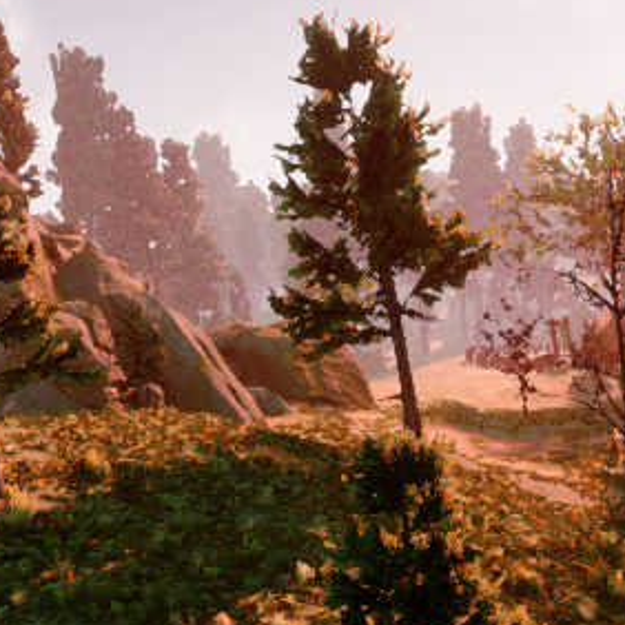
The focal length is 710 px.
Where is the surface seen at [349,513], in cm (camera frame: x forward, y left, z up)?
(1329, -69, -393)

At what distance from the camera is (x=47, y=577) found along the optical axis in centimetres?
901

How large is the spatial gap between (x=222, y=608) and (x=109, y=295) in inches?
830

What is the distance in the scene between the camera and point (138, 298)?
28.8 m

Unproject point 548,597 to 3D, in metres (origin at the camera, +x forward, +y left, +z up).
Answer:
(10.73, -3.66, -4.49)

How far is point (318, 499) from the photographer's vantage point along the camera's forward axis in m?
14.0

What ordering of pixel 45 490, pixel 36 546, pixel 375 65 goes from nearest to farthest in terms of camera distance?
pixel 36 546 → pixel 45 490 → pixel 375 65

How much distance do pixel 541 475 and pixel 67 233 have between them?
103 ft

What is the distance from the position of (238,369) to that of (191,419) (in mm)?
15208

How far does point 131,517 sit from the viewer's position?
1213cm

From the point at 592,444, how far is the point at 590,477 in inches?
218

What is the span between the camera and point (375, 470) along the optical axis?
585 centimetres

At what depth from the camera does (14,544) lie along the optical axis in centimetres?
990

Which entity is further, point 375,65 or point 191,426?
point 375,65

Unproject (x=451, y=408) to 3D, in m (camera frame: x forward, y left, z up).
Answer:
(30.65, -5.95, -4.38)

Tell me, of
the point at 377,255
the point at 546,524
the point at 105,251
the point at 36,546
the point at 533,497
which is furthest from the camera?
the point at 105,251

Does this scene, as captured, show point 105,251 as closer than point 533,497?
No

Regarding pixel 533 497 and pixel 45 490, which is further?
pixel 533 497

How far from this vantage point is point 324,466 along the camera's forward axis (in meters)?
16.4

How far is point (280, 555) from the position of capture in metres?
11.5

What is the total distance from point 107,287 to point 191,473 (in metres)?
16.6

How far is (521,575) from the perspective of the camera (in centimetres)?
1123

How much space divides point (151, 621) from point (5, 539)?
3115mm
